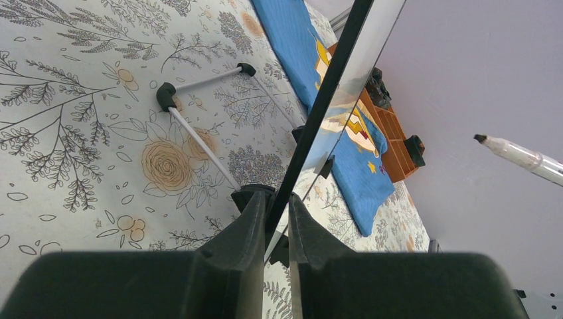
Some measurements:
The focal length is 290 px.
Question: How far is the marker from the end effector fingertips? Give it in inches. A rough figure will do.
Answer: 5 in

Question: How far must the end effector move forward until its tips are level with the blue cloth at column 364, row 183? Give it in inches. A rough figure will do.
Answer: 8 in

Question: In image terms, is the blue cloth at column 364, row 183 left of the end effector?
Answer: no

